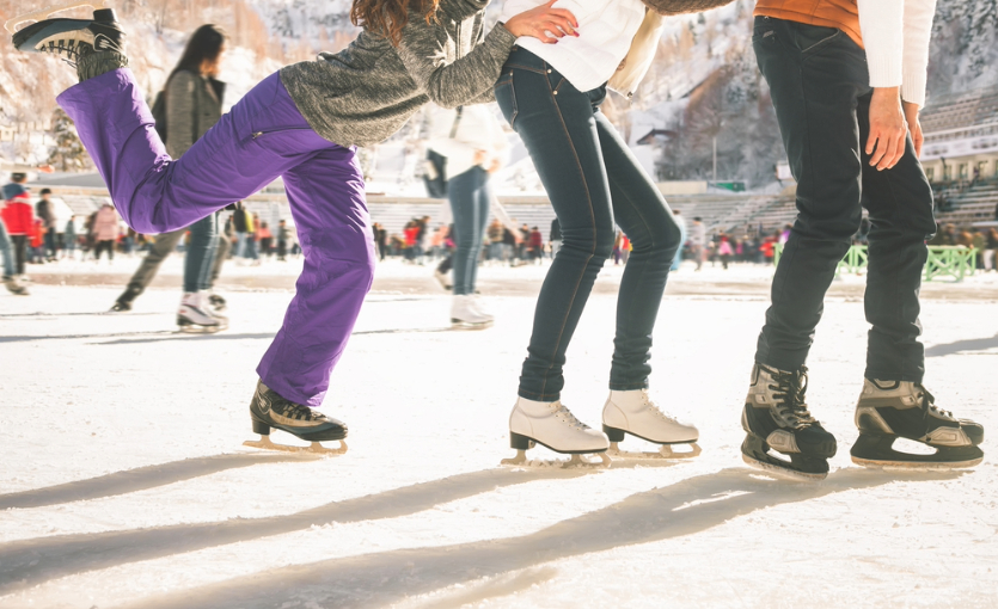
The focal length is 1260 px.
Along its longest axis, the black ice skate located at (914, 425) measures 0.33 metres.
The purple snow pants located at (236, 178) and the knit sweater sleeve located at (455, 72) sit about 0.65 metres from each other.
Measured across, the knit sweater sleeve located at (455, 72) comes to 0.18 metres.
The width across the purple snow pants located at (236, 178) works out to 0.46 metres.
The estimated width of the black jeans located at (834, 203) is 0.32 metres.
